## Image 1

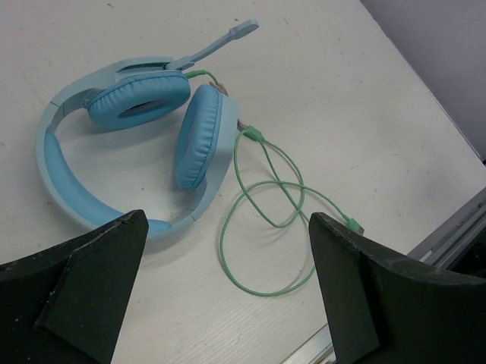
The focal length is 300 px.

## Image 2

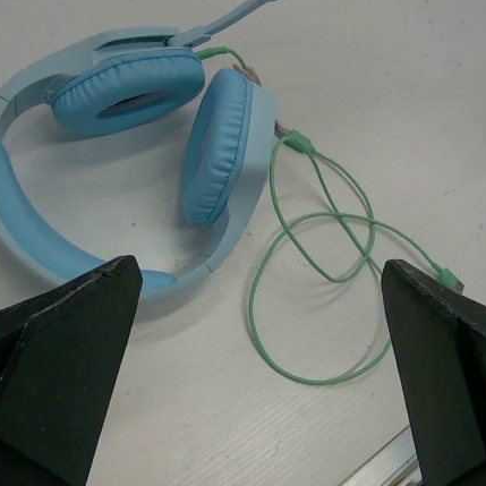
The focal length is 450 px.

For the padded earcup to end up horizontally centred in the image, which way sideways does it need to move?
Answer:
Right
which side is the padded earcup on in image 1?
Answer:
Left
